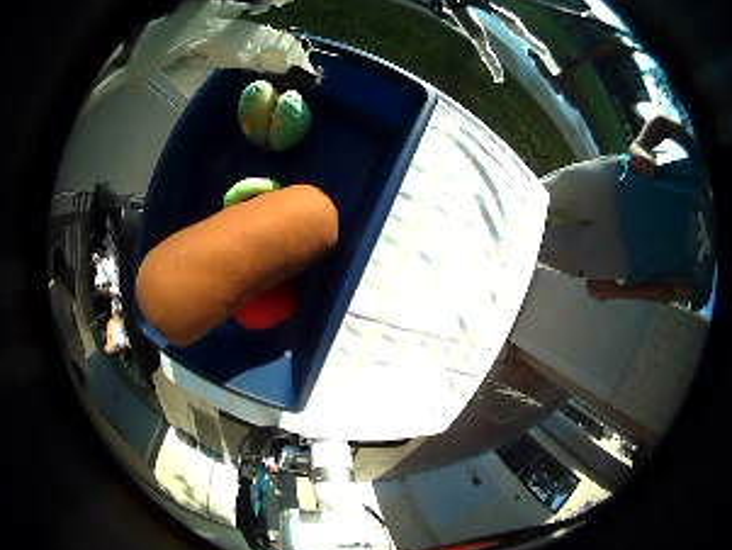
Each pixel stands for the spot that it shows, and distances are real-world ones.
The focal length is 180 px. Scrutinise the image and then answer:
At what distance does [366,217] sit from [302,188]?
64 mm

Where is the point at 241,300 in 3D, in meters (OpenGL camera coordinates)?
(-0.097, -0.022, -0.128)

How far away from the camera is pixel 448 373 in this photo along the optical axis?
13.62 inches

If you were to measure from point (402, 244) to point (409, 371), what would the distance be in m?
0.23

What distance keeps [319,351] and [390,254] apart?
0.16m

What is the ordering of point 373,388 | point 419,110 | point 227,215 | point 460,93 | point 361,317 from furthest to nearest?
point 460,93
point 373,388
point 361,317
point 419,110
point 227,215

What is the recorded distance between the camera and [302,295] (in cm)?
24.3

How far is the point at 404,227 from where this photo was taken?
0.25 m

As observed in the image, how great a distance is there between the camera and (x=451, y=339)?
1.057 ft

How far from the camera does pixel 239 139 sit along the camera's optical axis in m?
0.17

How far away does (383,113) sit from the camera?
6.80 inches

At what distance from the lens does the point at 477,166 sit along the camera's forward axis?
252mm

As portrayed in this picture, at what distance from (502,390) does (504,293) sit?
67.2cm

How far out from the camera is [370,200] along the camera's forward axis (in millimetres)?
168

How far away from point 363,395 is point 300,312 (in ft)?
0.67

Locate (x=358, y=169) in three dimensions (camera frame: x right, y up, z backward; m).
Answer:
(-0.011, 0.137, -0.214)

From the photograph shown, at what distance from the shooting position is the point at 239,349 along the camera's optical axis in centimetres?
21.5

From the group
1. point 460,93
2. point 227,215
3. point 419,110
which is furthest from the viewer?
point 460,93

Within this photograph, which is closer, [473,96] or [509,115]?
[473,96]

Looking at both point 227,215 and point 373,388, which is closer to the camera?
point 227,215

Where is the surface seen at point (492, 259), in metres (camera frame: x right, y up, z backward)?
(0.241, 0.024, -0.301)

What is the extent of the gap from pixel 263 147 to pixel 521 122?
7.004 ft

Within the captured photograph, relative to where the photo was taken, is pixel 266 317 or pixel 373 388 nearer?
pixel 266 317
